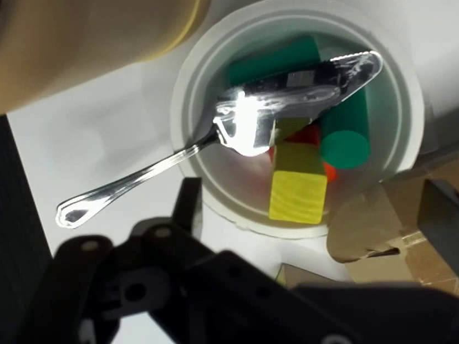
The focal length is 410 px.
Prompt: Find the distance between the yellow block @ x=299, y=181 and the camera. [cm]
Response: The camera is 21.7 cm from the yellow block @ x=299, y=181.

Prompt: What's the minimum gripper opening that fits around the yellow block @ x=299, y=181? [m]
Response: The yellow block @ x=299, y=181: about 0.029 m.

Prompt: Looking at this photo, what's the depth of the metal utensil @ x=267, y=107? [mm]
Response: Around 254 mm.

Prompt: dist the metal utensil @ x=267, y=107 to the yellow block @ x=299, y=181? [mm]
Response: It comes to 58 mm.

